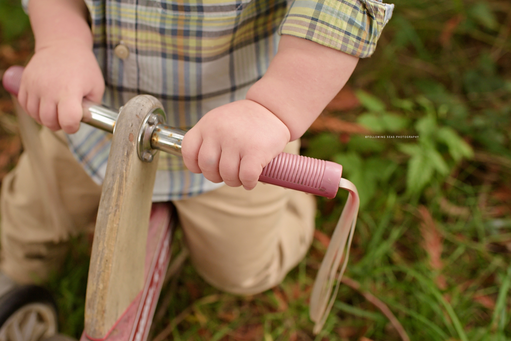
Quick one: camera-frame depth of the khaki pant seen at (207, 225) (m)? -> The depth is 0.514 metres.
